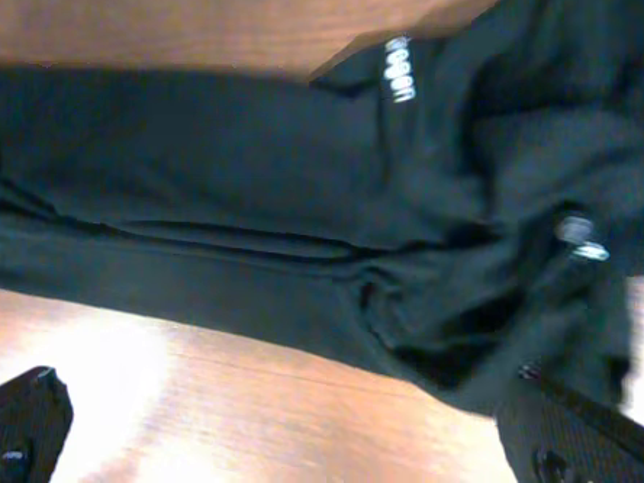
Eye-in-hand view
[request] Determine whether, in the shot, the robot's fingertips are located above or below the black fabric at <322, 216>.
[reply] below
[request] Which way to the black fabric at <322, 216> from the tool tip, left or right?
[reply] right
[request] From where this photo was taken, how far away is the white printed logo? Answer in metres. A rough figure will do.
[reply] 0.29
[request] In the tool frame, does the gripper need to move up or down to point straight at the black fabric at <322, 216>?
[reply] down
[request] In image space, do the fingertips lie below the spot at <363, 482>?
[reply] no
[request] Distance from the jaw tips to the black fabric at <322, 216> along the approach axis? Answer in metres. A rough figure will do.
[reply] 0.22
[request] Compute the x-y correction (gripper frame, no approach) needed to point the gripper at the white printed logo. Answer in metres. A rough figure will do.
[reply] right by 0.07, up by 0.03
